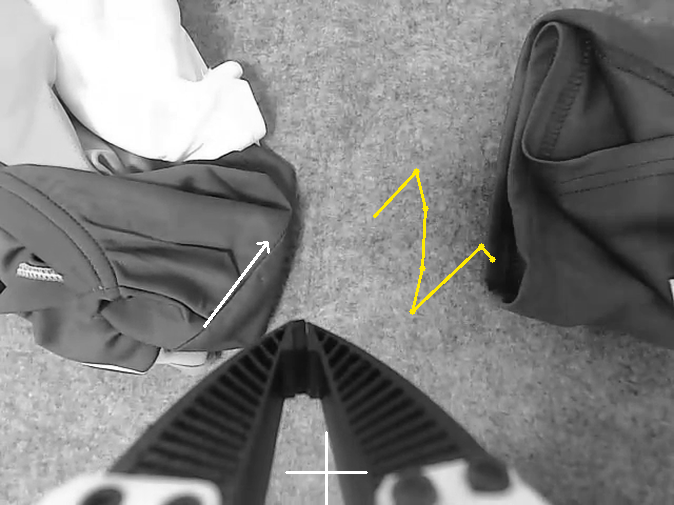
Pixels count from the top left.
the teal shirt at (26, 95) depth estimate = 216 mm
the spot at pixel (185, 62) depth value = 239 mm
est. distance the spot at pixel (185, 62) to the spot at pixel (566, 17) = 177 mm
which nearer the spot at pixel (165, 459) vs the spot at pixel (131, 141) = the spot at pixel (165, 459)
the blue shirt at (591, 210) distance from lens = 211 mm
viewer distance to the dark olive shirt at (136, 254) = 219 mm
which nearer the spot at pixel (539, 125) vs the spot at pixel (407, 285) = the spot at pixel (539, 125)
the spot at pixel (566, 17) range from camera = 202 mm
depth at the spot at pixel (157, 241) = 224 mm
